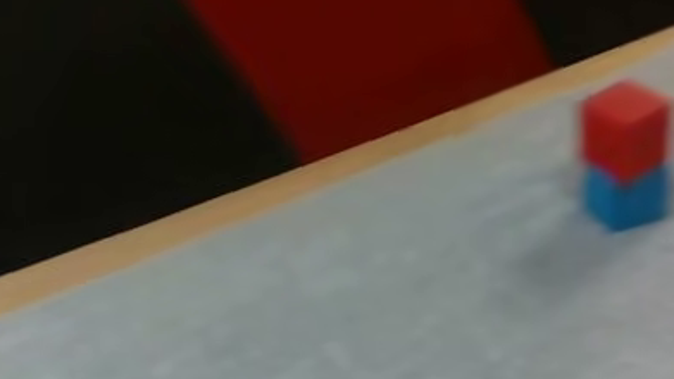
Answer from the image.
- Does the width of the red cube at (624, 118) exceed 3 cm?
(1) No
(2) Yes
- (2) Yes
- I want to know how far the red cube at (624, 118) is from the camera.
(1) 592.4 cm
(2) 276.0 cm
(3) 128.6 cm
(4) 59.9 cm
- (4) 59.9 cm
